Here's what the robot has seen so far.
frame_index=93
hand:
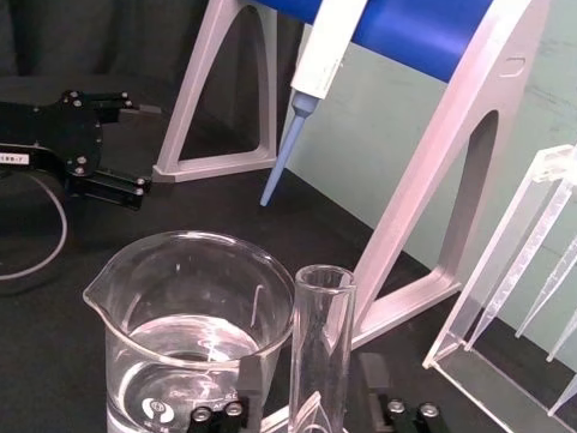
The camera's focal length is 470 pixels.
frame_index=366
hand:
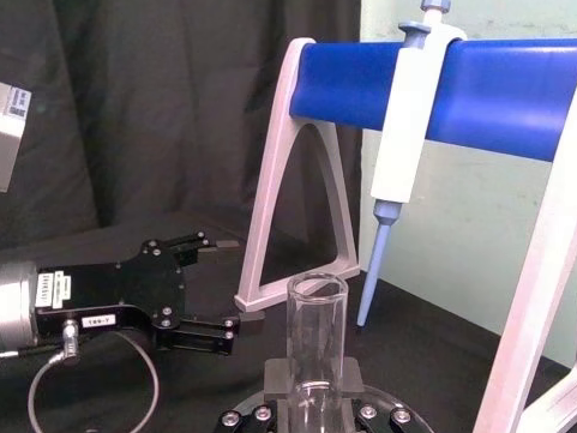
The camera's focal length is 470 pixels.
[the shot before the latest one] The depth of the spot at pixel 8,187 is 45 centimeters.
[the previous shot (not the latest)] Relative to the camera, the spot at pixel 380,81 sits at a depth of 84 centimeters.
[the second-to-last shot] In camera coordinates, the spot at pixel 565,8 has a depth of 61 centimeters.
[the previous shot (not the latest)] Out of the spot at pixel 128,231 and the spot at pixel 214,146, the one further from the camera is the spot at pixel 214,146.
